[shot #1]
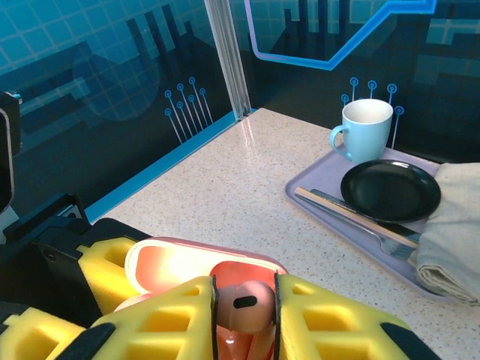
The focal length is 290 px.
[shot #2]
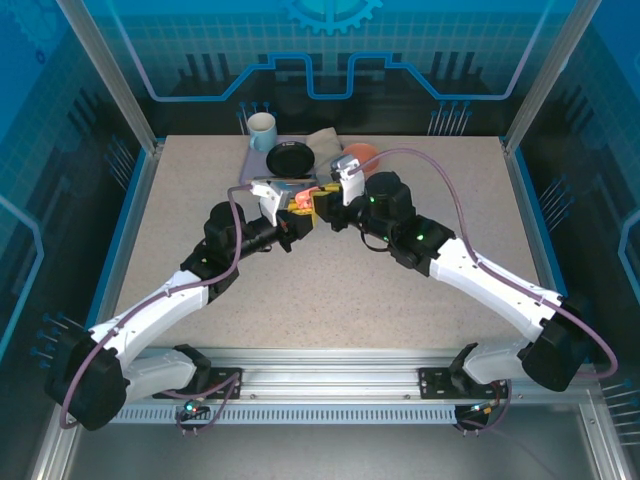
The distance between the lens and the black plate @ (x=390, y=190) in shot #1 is 49.2 cm.
